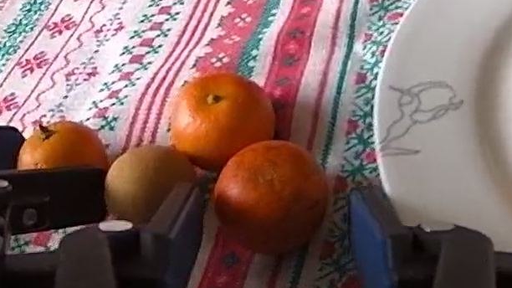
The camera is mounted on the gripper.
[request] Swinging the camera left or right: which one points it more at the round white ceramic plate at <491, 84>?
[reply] right
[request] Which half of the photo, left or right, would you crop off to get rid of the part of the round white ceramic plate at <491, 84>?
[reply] right
